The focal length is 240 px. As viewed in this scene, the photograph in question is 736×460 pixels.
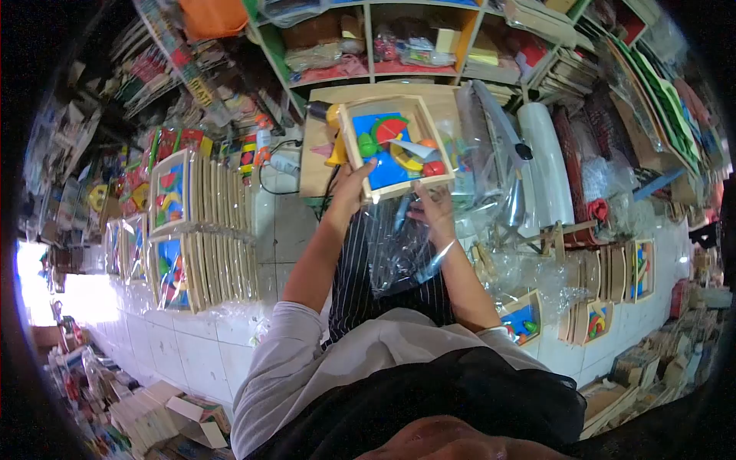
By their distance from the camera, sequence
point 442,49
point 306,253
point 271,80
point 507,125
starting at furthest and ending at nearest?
point 271,80
point 442,49
point 507,125
point 306,253

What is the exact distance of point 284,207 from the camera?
3.251 ft

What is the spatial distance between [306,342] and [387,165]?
15.40 inches

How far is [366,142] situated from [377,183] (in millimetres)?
94

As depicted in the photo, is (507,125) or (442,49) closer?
(507,125)

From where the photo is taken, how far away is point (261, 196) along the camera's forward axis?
0.968m

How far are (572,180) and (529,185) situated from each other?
0.817 ft

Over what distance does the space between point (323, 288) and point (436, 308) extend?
0.257 metres

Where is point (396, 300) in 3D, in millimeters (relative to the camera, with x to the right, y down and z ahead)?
(41, 162, 542)

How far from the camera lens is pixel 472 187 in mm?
637

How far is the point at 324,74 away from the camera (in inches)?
25.33

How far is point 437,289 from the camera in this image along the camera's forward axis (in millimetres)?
517

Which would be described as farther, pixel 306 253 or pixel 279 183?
pixel 279 183

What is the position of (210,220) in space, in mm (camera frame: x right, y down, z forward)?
(-544, -36, 621)

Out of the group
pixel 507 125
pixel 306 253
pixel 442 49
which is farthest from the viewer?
pixel 442 49

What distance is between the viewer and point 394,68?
641mm

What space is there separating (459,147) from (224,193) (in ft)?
2.662

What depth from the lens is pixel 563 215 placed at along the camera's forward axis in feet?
2.010

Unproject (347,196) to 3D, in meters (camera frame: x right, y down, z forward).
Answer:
(-0.058, -0.067, 0.435)

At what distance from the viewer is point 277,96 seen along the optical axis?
934 mm

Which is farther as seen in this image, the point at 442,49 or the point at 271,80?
the point at 271,80

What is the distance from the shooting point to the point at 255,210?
96.1 cm

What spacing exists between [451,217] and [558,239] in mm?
514
